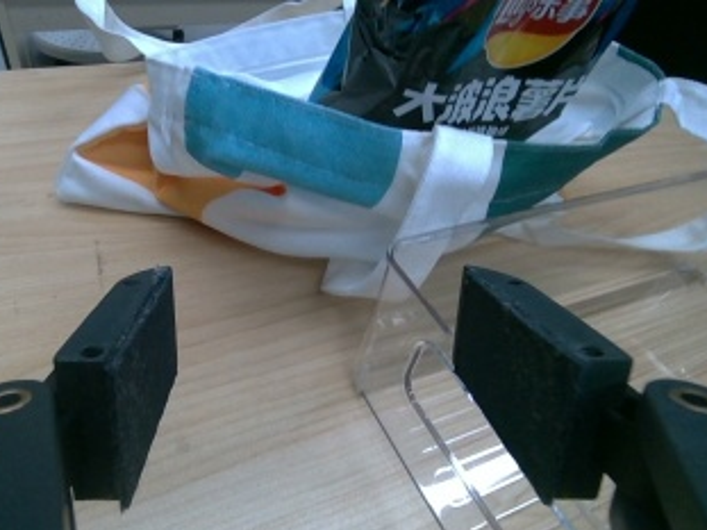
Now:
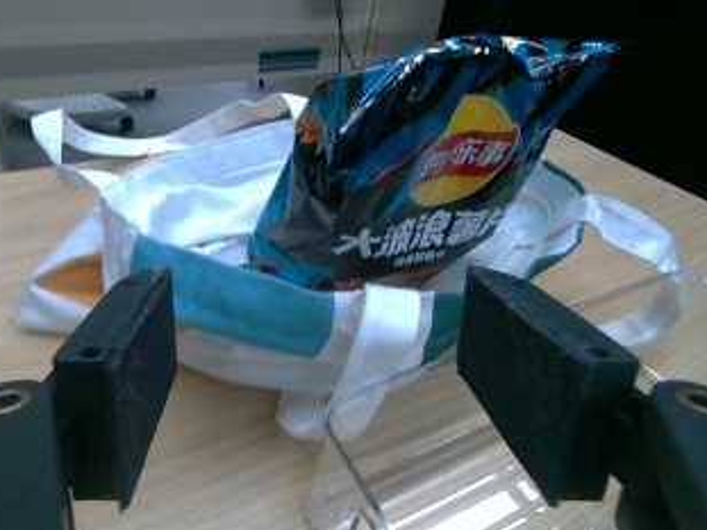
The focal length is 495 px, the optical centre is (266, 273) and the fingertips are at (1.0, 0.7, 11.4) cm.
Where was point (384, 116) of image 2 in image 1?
out of view
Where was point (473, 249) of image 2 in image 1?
[535, 134]
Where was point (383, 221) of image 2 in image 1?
[451, 75]
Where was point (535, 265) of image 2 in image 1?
[610, 139]
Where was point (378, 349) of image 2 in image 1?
[447, 186]
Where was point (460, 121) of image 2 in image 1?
out of view
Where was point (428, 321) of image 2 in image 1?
[497, 174]
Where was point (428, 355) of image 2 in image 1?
[492, 213]
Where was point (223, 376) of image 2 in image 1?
[269, 246]
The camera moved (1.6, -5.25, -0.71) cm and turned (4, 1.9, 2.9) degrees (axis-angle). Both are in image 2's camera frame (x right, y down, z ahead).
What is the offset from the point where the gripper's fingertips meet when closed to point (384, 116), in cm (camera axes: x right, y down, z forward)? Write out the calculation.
Match in image 1: out of view, so can't triangulate
Depth ≈ 20.0 cm
Right of the camera = (x − centre x) × depth / focal length = (384 − 266) × 20.0 / 495 = 4.8 cm
Down from the camera = (y − centre y) × depth / focal length = (116 − 273) × 20.0 / 495 = -6.3 cm
Offset = (right, down, depth) − fingertips = (4.8, -6.3, 20.0) − (1.0, 0.7, 11.4) = (3.8, -7.0, 8.6) cm
If I closed now, would that point be between the fingertips? no
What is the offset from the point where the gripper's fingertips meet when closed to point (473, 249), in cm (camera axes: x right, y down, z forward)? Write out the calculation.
Match in image 1: (535, 134)
Lens distortion: small
Without the rotation = (535, 134) rotated by (-4, -1.9, -2.9) degrees = (503, 160)
Parallax in y = 160 − 249 = -89 px
Pixels from centre = 160 − 273 = -113 px
Depth = (focal length × move down − pixels from centre × move ahead) / parallax = (495 × (-5.25) − (-113) × (-0.71)) / (-89) = (-2598.75 − 80.23) / (-89) = -2678.98 / (-89) = 30.1 cm
Right of the camera = (x − centre x) × depth / focal length = (473 − 266) × 30.1 / 495 = 12.6 cm
Down from the camera = (y − centre y) × depth / focal length = (249 − 273) × 30.1 / 495 = -1.5 cm
Offset = (right, down, depth) − fingertips = (12.6, -1.5, 30.1) − (1.0, 0.7, 11.4) = (11.6, -2.2, 18.7) cm
If I closed now, would that point be between the fingertips? no
